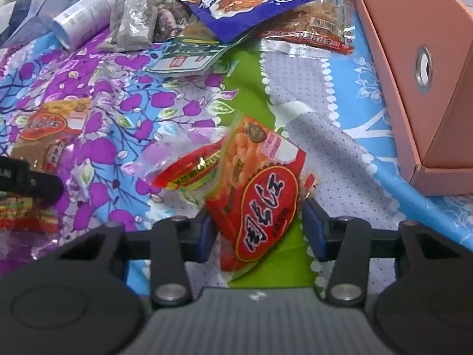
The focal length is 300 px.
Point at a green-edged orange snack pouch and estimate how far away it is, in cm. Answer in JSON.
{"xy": [262, 182], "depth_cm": 14.0}
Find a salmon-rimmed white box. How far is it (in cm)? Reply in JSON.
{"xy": [470, 21], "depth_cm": 9.0}
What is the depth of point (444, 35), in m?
0.12
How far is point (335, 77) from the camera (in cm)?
25.3
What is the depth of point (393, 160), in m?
0.19
